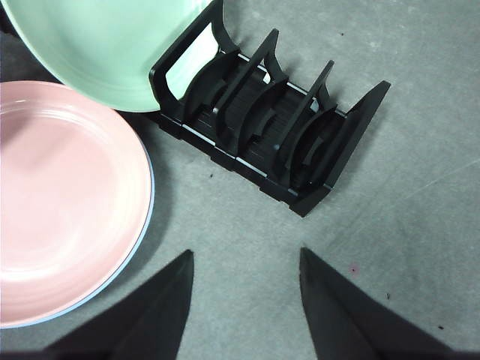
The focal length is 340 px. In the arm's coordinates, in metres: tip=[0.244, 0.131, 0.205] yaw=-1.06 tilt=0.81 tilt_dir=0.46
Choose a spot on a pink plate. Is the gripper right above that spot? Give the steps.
Pink plate: at (59, 202)
Going straight down, the gripper lands at: (232, 304)
Offset right in the image ≈ -0.155 m
Offset up in the image ≈ 0.080 m
Image right, in the arm's axes = (cos(yaw), sin(yaw)) = (cos(-1.06), sin(-1.06)) = (0.489, -0.872)
Image up, in the arm's axes = (-sin(yaw), cos(yaw)) = (0.872, 0.489)
Move = offset right × image right + offset up × image up = -0.155 × (0.489, -0.872) + 0.080 × (0.872, 0.489) = (-0.006, 0.174) m
Goal = tip + move = (0.244, 0.131) + (-0.006, 0.174) = (0.238, 0.305) m
Length of the move = √((-0.006)² + 0.174²) = 0.174 m
Lined up (within 0.02 m)? 0.174 ≥ 0.02, so no
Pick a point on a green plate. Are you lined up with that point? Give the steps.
Green plate: at (104, 45)
Going straight down, the gripper lands at: (232, 304)
Offset right in the image ≈ -0.119 m
Offset up in the image ≈ 0.201 m
Image right, in the arm's axes = (cos(yaw), sin(yaw)) = (cos(-1.06), sin(-1.06)) = (0.489, -0.872)
Image up, in the arm's axes = (-sin(yaw), cos(yaw)) = (0.872, 0.489)
Move = offset right × image right + offset up × image up = -0.119 × (0.489, -0.872) + 0.201 × (0.872, 0.489) = (0.117, 0.202) m
Goal = tip + move = (0.244, 0.131) + (0.117, 0.202) = (0.361, 0.333) m
Length of the move = √(0.117² + 0.202²) = 0.233 m
Lined up (within 0.02 m)? 0.233 ≥ 0.02, so no
